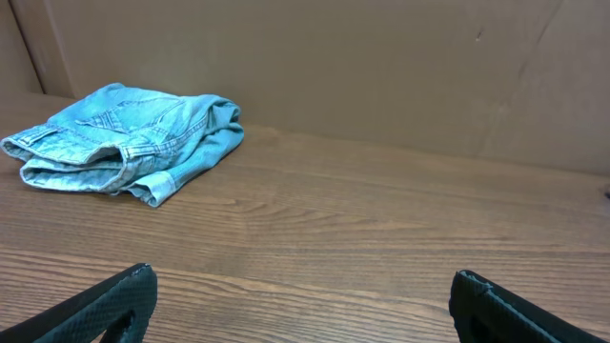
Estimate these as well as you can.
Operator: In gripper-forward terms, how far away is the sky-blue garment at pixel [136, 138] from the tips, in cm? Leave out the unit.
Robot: 26.8
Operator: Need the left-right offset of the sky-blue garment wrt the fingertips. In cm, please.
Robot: 19.7 left
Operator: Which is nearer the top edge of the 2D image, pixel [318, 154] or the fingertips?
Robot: pixel [318, 154]
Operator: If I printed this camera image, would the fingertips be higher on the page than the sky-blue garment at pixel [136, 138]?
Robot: no
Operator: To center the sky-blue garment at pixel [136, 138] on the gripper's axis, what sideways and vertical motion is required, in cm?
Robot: 19.7 left and 5.0 down
